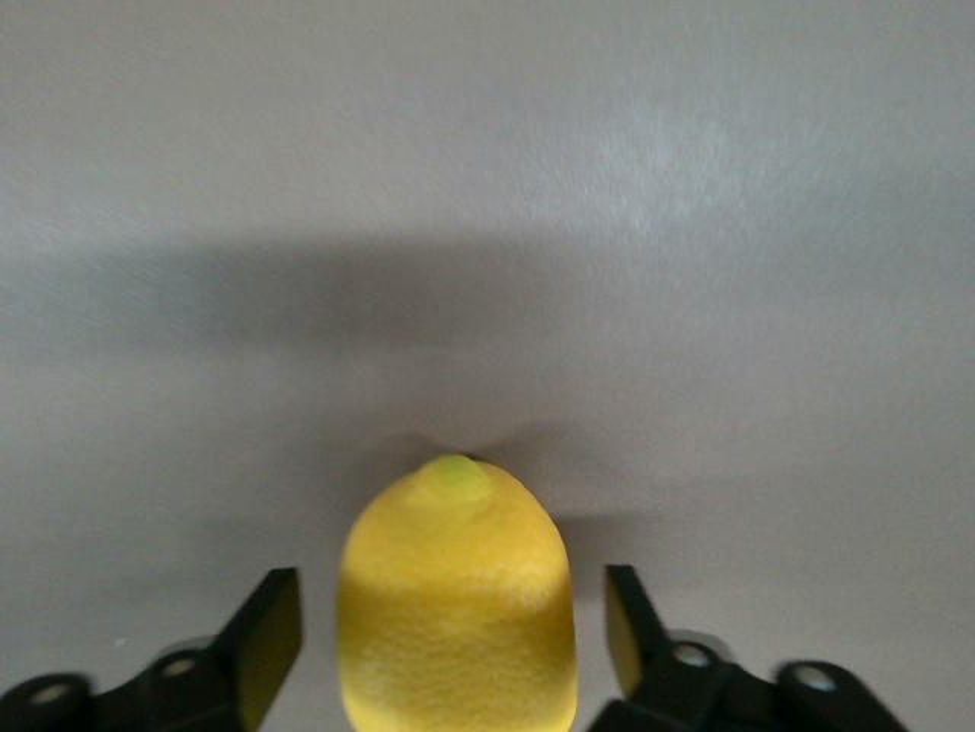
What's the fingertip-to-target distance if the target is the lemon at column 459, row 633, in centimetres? 3.9
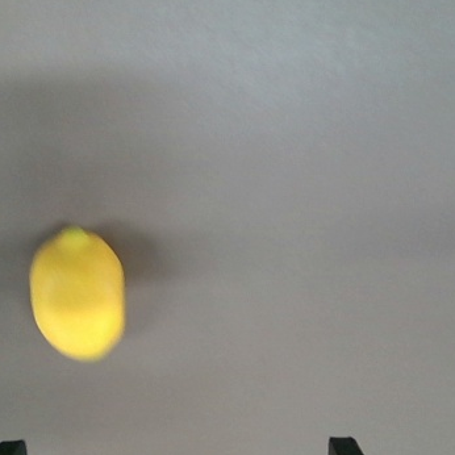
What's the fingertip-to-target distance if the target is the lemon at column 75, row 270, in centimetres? 17.8
